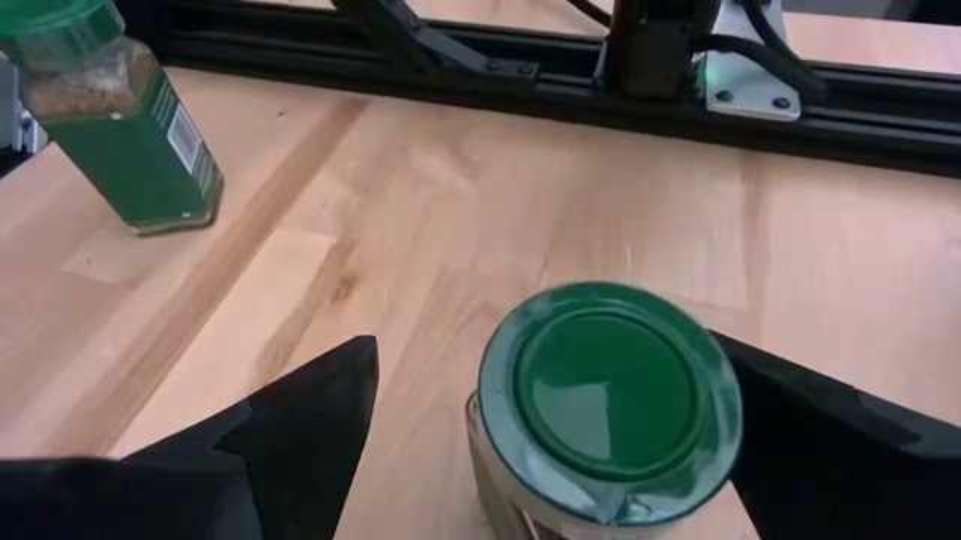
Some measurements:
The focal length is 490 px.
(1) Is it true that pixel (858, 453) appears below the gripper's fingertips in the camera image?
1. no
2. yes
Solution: 2.
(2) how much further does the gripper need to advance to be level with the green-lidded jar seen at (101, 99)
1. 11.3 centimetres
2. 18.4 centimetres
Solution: 1.
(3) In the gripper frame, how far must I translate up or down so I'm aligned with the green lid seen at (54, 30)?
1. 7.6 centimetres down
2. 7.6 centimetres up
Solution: 2.
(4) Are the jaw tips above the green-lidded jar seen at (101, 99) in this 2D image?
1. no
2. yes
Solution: 1.
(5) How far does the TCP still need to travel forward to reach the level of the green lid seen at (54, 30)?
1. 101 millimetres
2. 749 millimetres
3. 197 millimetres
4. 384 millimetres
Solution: 1.
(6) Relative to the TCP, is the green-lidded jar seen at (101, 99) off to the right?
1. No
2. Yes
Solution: 1.
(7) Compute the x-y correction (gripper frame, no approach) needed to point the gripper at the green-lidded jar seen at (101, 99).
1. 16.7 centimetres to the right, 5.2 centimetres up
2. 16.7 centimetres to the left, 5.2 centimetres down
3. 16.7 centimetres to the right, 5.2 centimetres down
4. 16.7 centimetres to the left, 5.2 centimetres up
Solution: 4.
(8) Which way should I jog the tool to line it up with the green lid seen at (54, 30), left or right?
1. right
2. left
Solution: 2.
